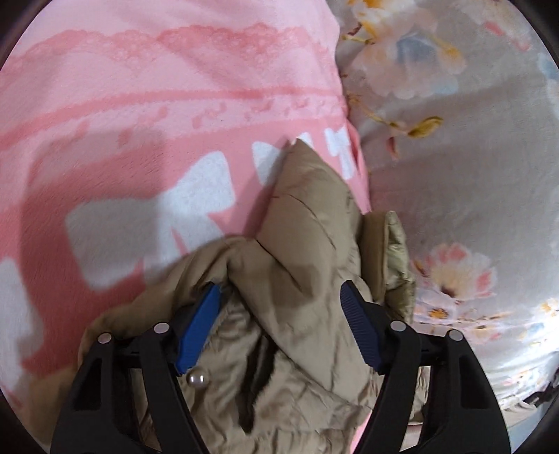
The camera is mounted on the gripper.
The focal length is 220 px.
Prompt: How distant is the silver snap button near (196, 377) from the spot at (417, 256) (m)?
Response: 0.452 meters

Prompt: How much distance lies between the spot at (302, 86) and the pink blanket near (139, 87), point to point (m)?
Response: 0.182 meters

Prompt: Relative to the camera, is the spot at (447, 276) farther off than the silver snap button near (196, 377)?
Response: yes

Prompt: what depth is the pink blanket near (139, 87) at
Give it in m.
Response: 0.095 meters

Prompt: Which of the two, the spot at (376, 260) or the spot at (345, 140), is further from the camera?
Response: the spot at (345, 140)

